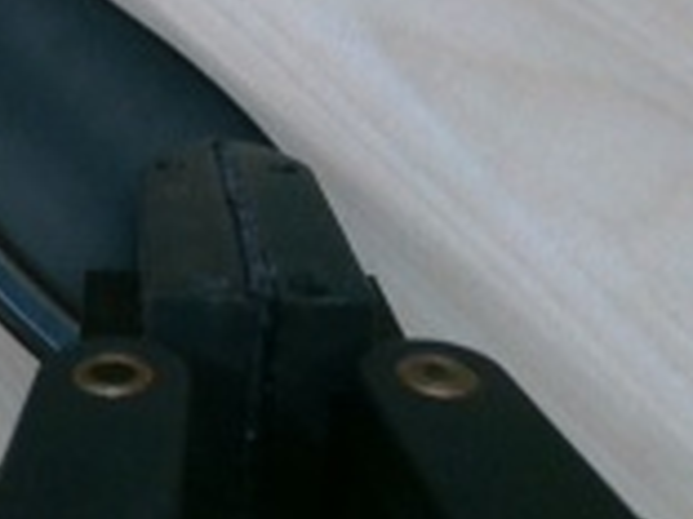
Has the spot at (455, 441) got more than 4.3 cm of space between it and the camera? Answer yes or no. yes
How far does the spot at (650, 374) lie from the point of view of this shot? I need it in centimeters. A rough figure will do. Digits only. 19
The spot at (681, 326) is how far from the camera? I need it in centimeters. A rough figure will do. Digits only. 19
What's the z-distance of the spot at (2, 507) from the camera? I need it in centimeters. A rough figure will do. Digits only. 6
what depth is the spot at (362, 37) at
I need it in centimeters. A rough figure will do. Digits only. 20
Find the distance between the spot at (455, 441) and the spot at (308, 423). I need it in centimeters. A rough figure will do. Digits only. 2
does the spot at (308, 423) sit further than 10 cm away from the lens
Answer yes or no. no
